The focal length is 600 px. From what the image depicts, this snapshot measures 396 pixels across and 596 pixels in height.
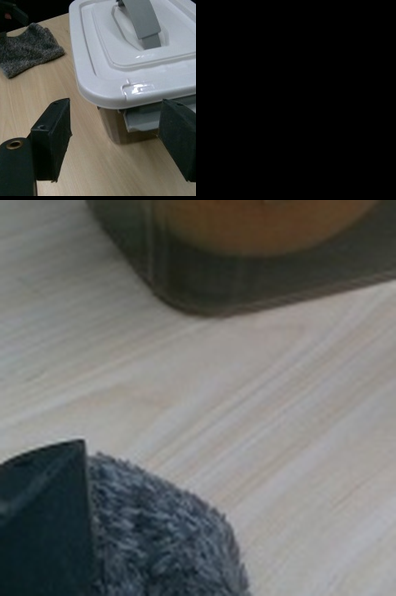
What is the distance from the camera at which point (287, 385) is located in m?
0.245

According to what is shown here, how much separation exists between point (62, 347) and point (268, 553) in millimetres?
120

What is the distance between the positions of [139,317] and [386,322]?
117 mm

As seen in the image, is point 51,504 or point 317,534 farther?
point 317,534

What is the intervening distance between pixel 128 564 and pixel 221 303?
0.138 m

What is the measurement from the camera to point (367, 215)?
0.871ft

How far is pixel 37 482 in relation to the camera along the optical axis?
8.0 cm

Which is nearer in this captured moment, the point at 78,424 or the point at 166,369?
the point at 78,424

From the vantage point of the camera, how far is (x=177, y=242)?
0.810 feet

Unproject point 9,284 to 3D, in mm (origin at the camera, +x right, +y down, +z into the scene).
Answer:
(-80, -49, 277)

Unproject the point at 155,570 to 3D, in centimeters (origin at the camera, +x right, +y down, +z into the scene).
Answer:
(-1.1, 4.5, 15.9)

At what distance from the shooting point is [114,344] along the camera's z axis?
25.5 centimetres

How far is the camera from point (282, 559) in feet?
0.613

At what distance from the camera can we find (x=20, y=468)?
8.6cm

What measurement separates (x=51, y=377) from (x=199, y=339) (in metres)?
0.063

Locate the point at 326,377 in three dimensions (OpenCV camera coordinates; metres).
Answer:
(0.055, -0.009, 0.251)

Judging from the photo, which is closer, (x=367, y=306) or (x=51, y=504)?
(x=51, y=504)

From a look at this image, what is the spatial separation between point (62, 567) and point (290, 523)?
12.4cm

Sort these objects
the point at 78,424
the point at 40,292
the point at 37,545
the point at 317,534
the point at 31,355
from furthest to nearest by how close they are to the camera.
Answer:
the point at 40,292 → the point at 31,355 → the point at 78,424 → the point at 317,534 → the point at 37,545

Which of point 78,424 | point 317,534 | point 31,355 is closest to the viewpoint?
point 317,534

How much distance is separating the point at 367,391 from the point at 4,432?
5.53 inches

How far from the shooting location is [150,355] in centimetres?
25.2

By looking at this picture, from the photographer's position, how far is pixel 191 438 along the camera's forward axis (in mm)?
221
